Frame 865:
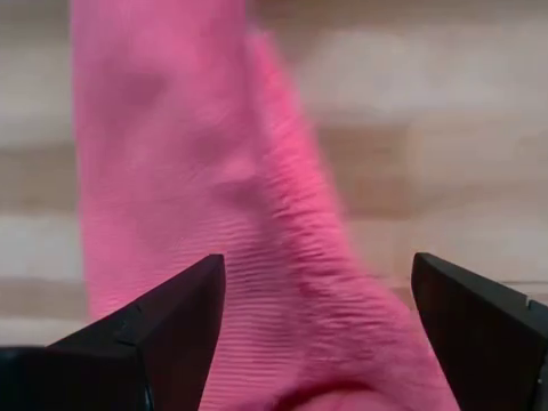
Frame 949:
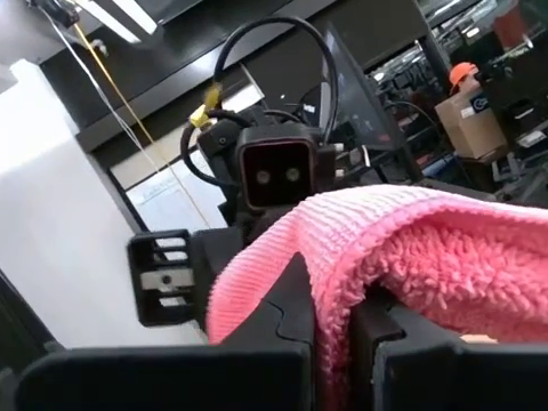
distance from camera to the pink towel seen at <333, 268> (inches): 3
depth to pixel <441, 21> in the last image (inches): 121
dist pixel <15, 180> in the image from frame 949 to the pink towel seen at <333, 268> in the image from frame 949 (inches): 140
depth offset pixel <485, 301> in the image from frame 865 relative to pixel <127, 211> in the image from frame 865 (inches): -3
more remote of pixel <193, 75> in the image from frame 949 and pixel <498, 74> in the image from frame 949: pixel <193, 75> in the image from frame 949
